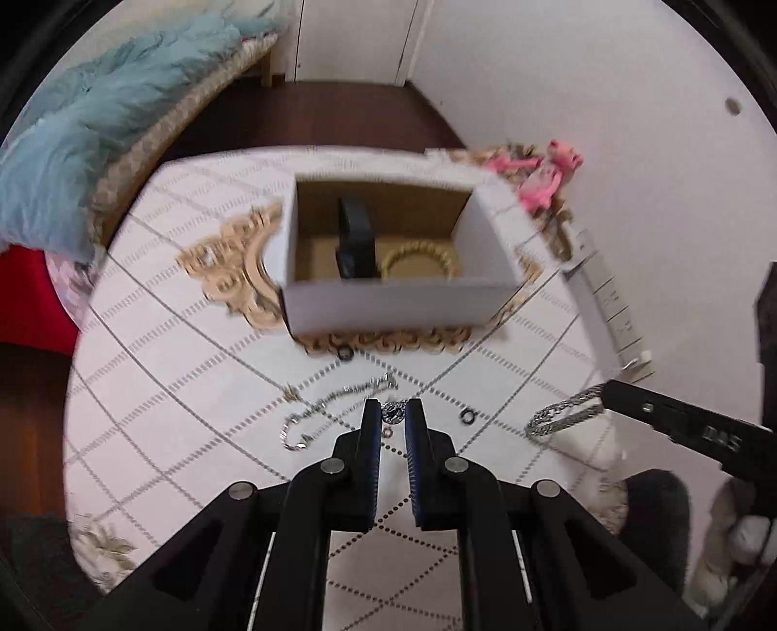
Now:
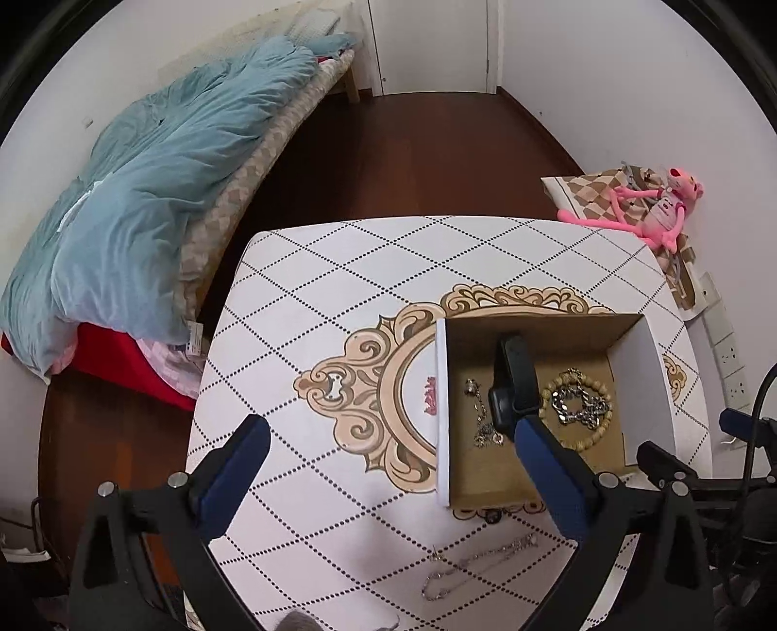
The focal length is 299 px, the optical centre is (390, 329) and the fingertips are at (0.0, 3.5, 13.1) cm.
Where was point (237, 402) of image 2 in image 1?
[125, 279]
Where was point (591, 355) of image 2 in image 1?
[436, 237]
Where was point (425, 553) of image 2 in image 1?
[279, 392]
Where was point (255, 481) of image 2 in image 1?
[131, 340]
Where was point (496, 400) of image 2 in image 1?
[342, 258]
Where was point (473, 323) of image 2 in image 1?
[321, 191]
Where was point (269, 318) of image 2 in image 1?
[162, 216]
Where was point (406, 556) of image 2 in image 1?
[261, 396]
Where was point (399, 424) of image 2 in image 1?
[259, 278]
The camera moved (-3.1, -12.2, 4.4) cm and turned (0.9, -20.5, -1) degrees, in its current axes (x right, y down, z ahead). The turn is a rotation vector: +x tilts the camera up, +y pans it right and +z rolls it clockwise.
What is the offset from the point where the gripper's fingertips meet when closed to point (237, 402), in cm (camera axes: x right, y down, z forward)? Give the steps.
Match in image 1: (125, 279)
Lens distortion: too large to triangulate
Depth by eye ~ 25.7 cm
Right of the camera ~ -14.9 cm
Down from the camera ~ 7.1 cm
From the fingertips = (right, down, depth) - fingertips = (-14.9, 7.1, 25.7) - (0.0, 3.5, 13.1) = (-14.9, 3.6, 12.6) cm
Would the fingertips close on that exact spot? no
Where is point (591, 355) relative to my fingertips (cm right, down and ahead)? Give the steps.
Match in image 1: (436, 237)
Lens distortion: too large to triangulate
Depth by eye ~ 23.4 cm
Right of the camera ~ 18.9 cm
Down from the camera ~ 2.4 cm
From the fingertips = (right, down, depth) - fingertips = (18.9, 2.4, 23.4) - (0.0, 3.5, 13.1) = (18.9, -1.1, 10.3) cm
Would the fingertips close on that exact spot? no
